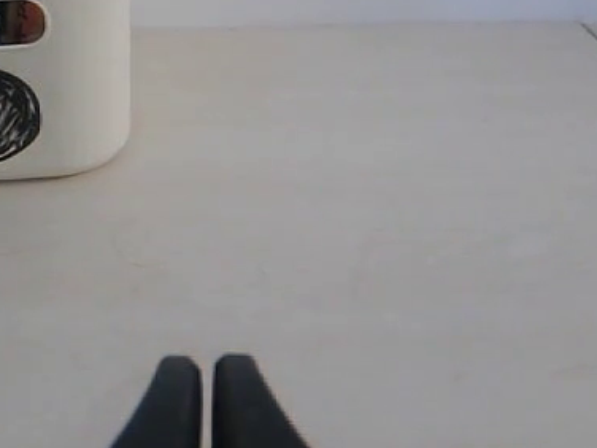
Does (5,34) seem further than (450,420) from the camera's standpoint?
Yes

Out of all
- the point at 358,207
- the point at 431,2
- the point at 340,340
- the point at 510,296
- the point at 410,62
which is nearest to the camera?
the point at 340,340

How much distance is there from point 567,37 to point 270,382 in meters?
0.465

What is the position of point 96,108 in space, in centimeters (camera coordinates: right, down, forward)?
(-11.8, -6.7, 44.6)

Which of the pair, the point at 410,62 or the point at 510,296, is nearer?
the point at 510,296

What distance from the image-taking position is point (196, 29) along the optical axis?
66.1cm

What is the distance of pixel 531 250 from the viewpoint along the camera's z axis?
1.450 feet

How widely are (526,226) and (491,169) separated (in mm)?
59

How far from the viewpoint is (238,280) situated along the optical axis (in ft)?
1.326

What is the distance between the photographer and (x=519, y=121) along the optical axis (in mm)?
559

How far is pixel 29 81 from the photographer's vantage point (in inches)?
16.32

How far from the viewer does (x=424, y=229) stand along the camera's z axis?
17.72 inches

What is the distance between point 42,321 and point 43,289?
23mm

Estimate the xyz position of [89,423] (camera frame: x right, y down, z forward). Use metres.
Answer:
(-0.088, 0.084, 0.325)

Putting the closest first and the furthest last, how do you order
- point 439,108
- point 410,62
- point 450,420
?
point 450,420 < point 439,108 < point 410,62

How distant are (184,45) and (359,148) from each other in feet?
0.660

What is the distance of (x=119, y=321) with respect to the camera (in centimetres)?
37.4

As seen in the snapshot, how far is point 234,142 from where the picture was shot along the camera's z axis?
516mm

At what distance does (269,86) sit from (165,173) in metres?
0.138

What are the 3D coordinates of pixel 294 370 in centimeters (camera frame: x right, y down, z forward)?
(-0.2, 6.6, 35.7)

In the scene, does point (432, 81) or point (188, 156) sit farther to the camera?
point (432, 81)

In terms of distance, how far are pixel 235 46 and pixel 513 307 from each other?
0.336m

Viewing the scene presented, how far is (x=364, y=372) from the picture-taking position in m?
0.360
